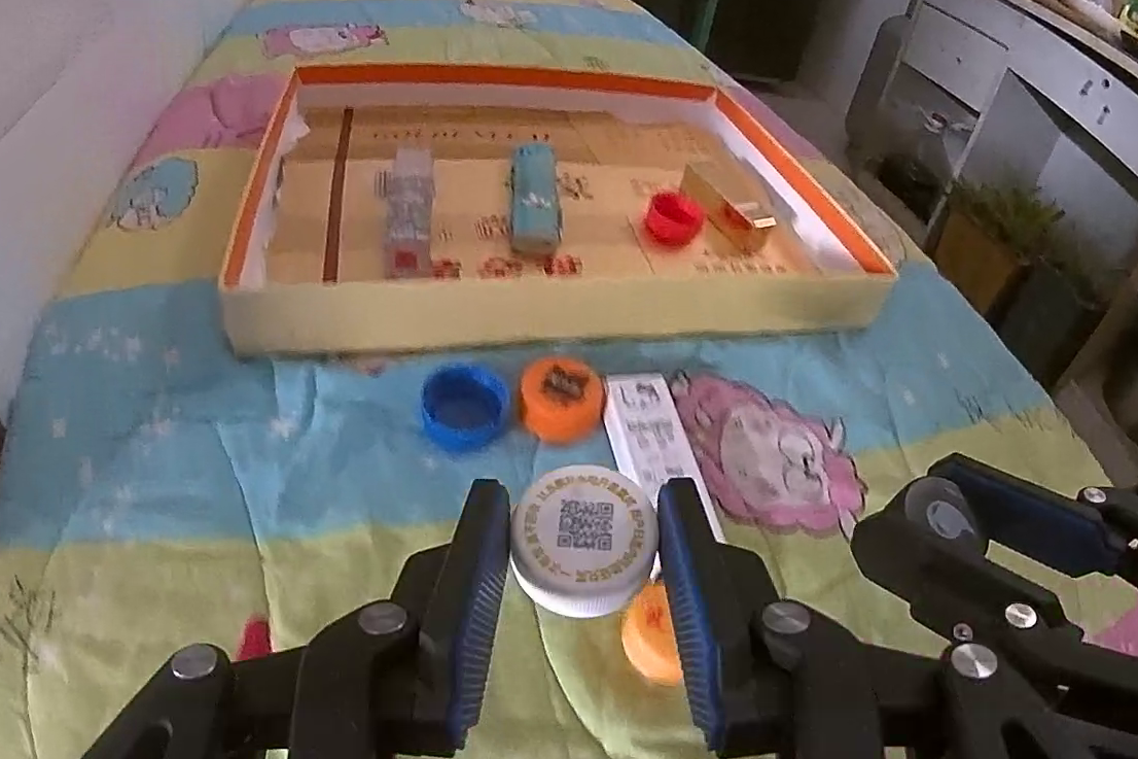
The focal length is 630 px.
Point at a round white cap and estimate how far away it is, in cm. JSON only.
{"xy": [585, 540], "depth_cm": 11.6}
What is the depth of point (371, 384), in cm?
21.4
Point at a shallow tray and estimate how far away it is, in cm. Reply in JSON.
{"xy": [553, 326], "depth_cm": 24.3}
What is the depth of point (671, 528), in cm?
10.5
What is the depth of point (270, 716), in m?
0.06
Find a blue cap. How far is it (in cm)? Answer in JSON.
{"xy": [465, 403], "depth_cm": 21.8}
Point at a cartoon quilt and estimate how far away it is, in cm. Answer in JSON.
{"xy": [203, 540], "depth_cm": 15.9}
